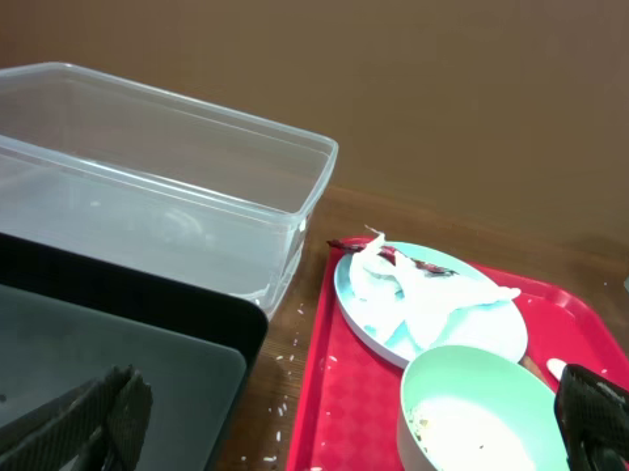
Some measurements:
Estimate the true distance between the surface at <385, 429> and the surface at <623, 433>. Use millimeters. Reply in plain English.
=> The straight-line distance between the surface at <385, 429> and the surface at <623, 433> is 240 mm.
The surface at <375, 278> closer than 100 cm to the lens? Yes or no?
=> Yes
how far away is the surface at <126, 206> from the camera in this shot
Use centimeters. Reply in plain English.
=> In this image, the depth of the surface at <126, 206> is roughly 31.9 cm.
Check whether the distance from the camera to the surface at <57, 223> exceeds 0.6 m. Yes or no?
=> No
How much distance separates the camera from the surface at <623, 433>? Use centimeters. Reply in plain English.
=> The camera is separated from the surface at <623, 433> by 6.7 cm.
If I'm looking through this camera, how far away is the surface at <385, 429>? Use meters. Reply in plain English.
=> The z-distance from the camera to the surface at <385, 429> is 0.286 m.
